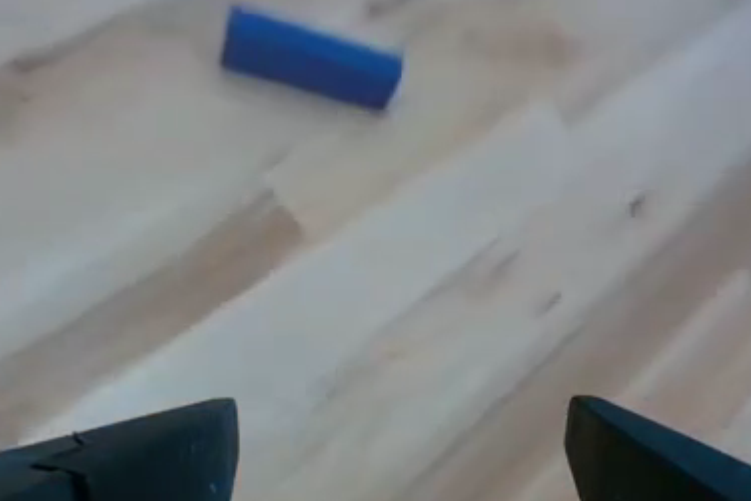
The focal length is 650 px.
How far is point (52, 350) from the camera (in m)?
0.229
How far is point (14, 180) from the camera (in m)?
0.243
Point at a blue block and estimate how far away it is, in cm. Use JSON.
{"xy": [278, 50], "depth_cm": 27.1}
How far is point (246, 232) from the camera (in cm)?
26.1
